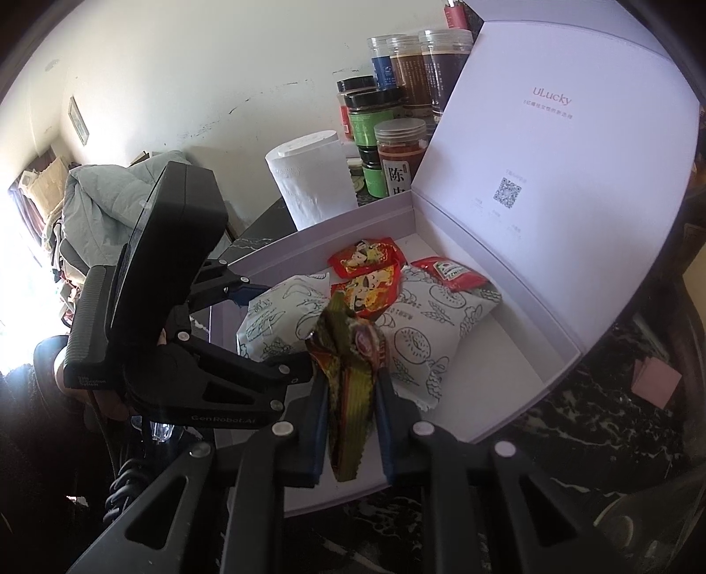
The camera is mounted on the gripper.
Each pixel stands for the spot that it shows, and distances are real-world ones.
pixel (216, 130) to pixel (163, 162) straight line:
0.25 metres.
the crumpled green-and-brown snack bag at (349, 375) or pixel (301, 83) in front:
The crumpled green-and-brown snack bag at (349, 375).
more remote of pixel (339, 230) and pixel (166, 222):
Pixel (339, 230).
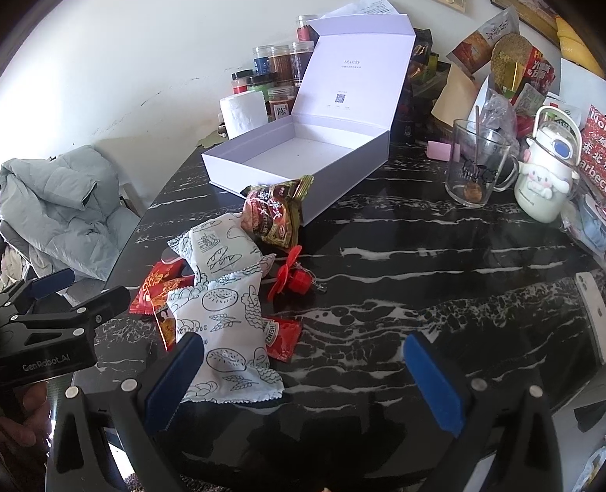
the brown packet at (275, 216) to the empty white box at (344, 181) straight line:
0.12 metres.
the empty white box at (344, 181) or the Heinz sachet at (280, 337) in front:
The Heinz sachet.
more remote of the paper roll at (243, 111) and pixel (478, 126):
The paper roll at (243, 111).
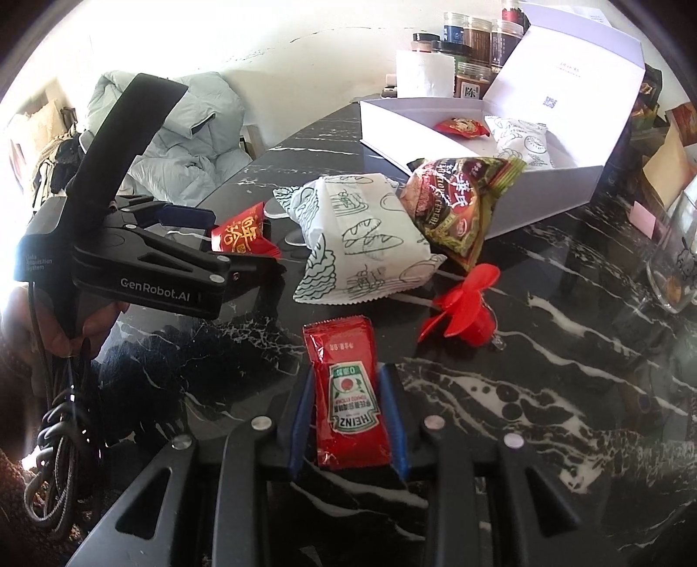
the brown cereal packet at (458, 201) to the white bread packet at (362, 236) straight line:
0.07 metres.
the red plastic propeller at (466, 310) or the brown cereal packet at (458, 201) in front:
The red plastic propeller.
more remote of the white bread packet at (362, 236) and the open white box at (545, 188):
The open white box.
